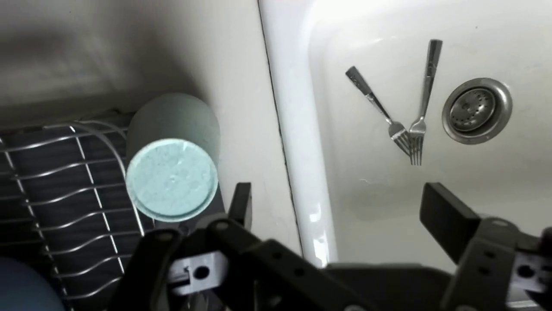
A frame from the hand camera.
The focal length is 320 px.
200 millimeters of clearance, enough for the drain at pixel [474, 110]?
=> Yep.
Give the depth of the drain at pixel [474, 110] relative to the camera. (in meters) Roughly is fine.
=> Approx. 0.55 meters.
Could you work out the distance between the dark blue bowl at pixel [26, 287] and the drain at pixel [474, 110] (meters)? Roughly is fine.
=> Approx. 0.68 meters.
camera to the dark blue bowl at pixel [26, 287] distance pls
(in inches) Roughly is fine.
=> Approx. 14 inches.
